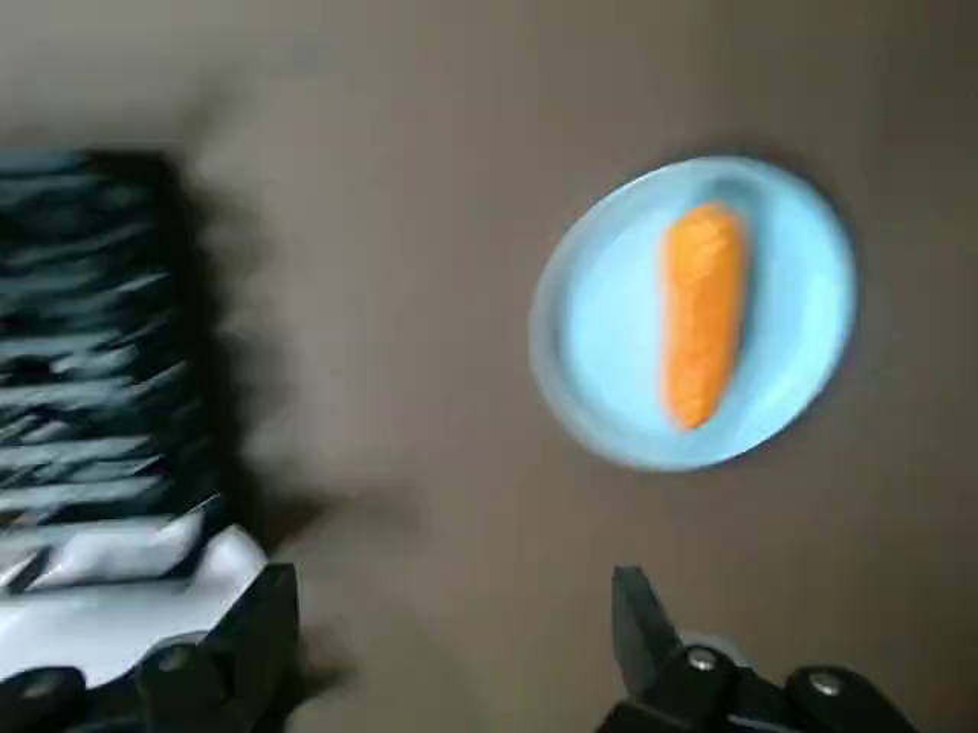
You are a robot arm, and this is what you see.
Operator: How far do I shift left or right to line up with the plate @ (596, 316) (millimetres)? Reply in plain English.
Robot: The left-right offset of the plate @ (596, 316) with respect to the end effector is 71 mm to the right.
Operator: Compute the up-down displacement of the plate @ (596, 316) from the gripper's pointing axis in the gripper frame. Report lengths in millimetres. Reply in plain English.
Robot: In the tool frame, the plate @ (596, 316)'s up/down displacement from the approach line is 62 mm up.
Operator: Quick check: fingertips to the plate @ (596, 316), along the approach axis, how far (millimetres)? Reply in plain English.
Robot: The forward offset of the plate @ (596, 316) from the gripper's fingertips along the approach axis is 209 mm.
